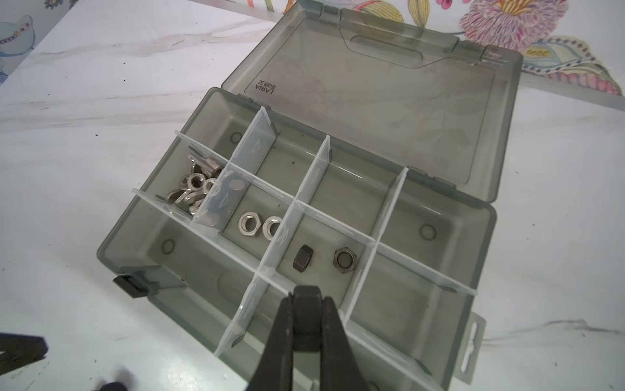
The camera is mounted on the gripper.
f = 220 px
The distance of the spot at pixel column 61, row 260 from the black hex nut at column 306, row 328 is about 342 mm.
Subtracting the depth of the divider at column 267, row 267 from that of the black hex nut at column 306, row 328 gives -106 mm.
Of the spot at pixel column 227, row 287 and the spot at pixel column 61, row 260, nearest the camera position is the spot at pixel column 227, row 287.
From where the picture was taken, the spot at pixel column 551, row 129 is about 234 mm away.
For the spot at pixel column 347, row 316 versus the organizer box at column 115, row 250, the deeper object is the organizer box at column 115, row 250.
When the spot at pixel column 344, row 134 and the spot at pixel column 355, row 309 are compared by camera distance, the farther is the spot at pixel column 344, row 134.
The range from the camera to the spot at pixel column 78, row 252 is 260 mm.
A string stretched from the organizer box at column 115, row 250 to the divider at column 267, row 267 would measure 156 mm.
